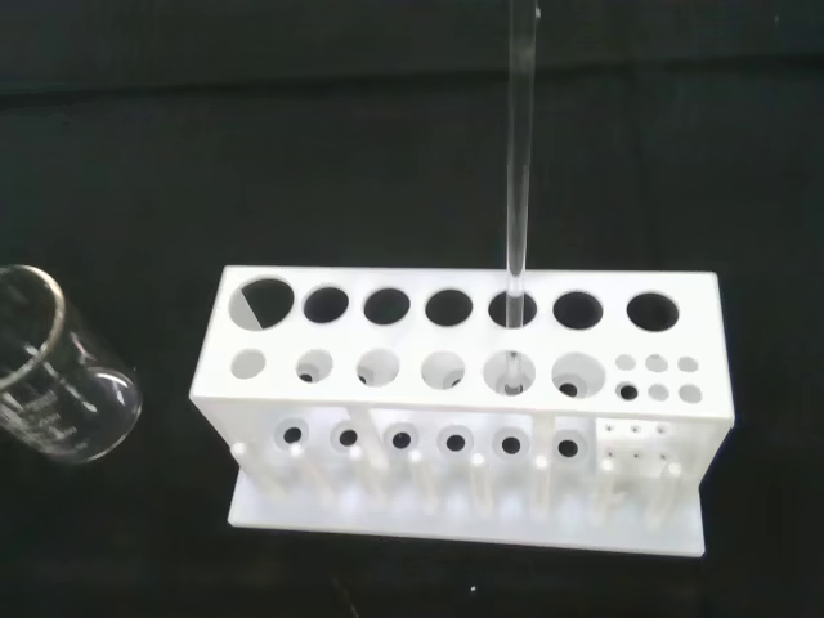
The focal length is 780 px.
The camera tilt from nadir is 33 deg.
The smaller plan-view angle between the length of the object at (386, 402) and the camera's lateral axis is 6 deg.
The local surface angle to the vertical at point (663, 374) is 89 deg.
